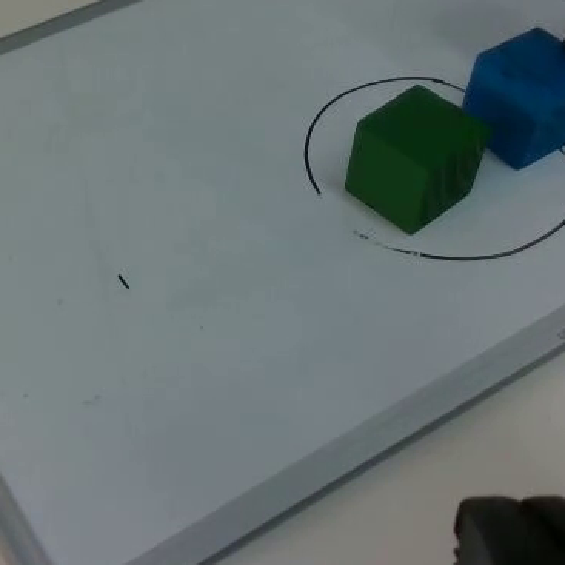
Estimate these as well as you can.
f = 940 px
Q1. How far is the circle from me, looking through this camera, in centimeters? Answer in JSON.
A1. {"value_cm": 52.2}

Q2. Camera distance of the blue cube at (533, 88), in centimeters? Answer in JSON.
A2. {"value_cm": 50.8}

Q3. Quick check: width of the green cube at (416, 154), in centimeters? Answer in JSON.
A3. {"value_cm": 7.4}

